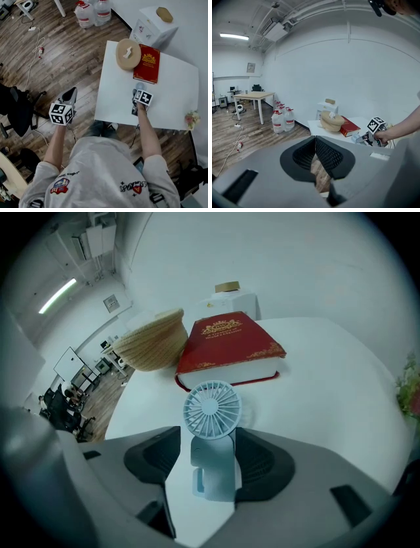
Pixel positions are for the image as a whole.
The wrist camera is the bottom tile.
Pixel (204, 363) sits 174 mm from the camera.
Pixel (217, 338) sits 219 mm from the camera.
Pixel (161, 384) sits 247 mm from the camera.
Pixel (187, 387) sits 199 mm from the camera.
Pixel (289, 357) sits 201 mm from the camera.
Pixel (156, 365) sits 200 mm from the camera.
